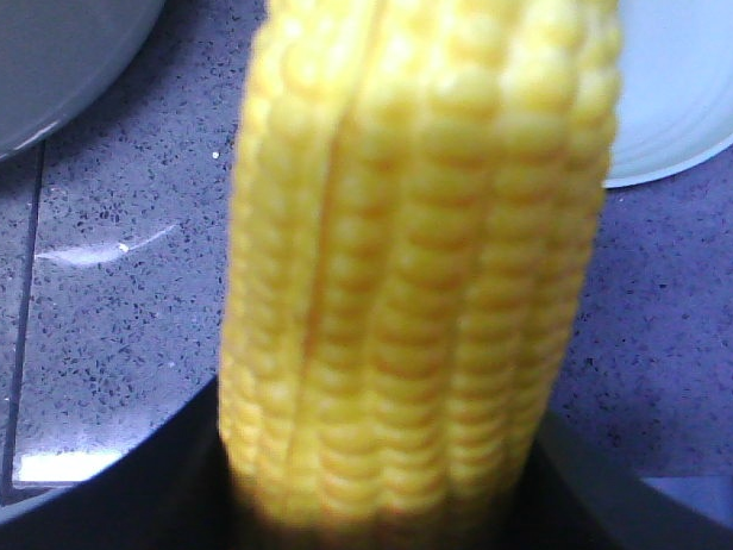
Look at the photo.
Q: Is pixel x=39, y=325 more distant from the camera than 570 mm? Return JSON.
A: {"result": false}
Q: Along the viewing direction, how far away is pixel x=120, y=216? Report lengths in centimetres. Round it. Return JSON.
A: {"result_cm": 25}
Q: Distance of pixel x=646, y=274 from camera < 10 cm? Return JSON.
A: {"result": false}
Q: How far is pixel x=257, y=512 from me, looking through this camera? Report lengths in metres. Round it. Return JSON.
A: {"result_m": 0.09}
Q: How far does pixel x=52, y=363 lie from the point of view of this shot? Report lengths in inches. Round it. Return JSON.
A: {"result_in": 9}
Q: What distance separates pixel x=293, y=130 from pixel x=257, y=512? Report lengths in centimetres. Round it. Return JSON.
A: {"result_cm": 6}
